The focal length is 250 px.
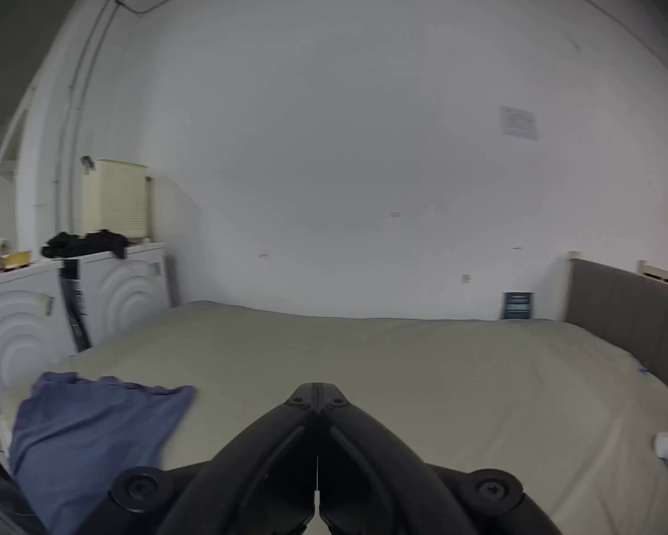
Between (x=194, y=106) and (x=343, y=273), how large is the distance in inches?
52.92

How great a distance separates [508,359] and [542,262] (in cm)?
67.9

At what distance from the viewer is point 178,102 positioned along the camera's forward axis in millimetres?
1199

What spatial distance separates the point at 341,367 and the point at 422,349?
0.291m

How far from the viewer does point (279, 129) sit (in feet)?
3.736

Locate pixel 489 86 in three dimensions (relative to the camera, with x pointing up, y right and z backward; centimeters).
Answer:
(92.4, 80.5, -92.2)

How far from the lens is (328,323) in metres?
1.042

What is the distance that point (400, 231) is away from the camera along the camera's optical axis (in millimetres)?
1116

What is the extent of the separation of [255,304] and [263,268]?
0.669 feet

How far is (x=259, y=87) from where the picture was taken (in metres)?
1.117

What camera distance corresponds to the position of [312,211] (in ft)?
3.840

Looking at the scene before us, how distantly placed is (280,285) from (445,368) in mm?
863

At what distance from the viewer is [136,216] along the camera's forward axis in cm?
117.4

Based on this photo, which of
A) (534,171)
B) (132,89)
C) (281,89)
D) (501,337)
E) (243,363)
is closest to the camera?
(243,363)

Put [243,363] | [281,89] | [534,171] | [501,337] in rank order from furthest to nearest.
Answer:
[281,89] → [534,171] → [501,337] → [243,363]

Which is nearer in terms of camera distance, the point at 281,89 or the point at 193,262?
the point at 281,89

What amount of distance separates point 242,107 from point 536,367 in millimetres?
1717

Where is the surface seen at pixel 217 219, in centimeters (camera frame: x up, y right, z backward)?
(26.6, -62.4, -126.1)

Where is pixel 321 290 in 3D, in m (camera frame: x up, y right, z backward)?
(-0.113, -0.062, -1.214)

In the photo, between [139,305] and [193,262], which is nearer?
[139,305]

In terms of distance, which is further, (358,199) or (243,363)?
(358,199)

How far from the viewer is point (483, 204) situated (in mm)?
1031

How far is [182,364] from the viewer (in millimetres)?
643
